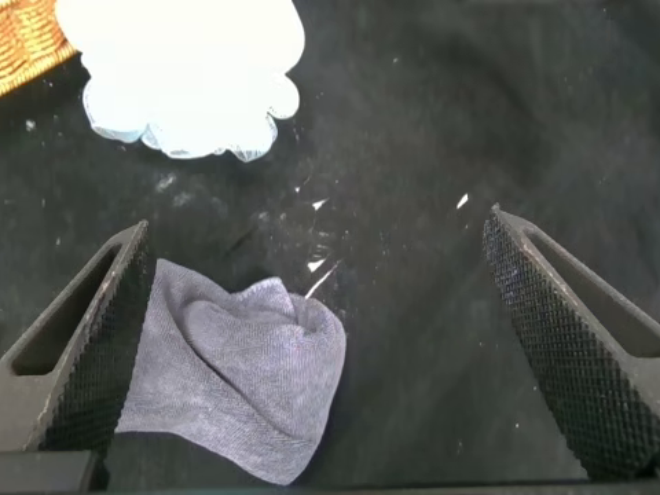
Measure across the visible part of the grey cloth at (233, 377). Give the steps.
True size ≈ 9.5 cm
Opposite edges: (215, 453), (258, 282)
Size in pixels = √((258 − 215)² + (453 − 282)²) = 176 px
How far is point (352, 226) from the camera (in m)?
0.323
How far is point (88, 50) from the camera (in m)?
0.238
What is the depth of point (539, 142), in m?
0.416
